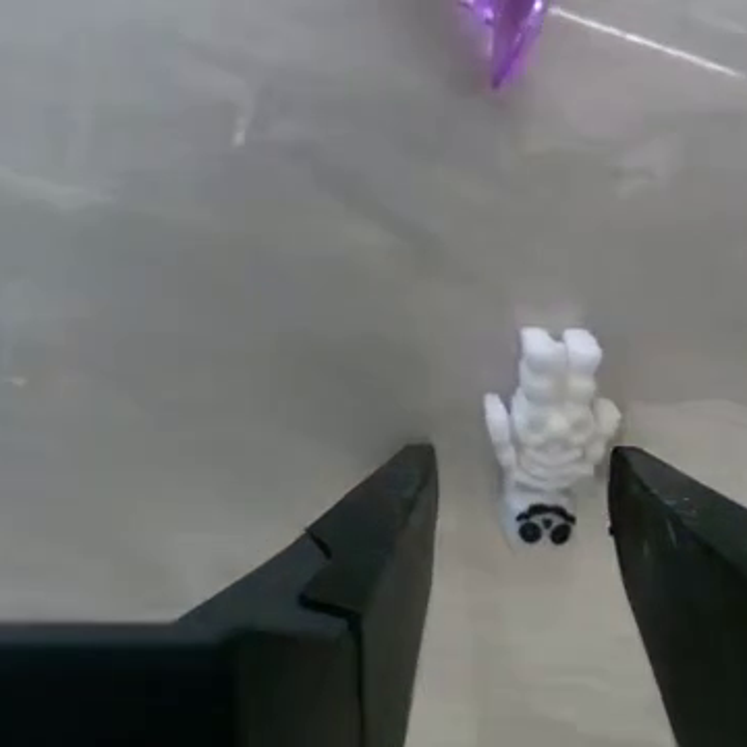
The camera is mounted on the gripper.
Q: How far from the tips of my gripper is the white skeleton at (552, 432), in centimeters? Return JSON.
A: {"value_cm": 1.7}
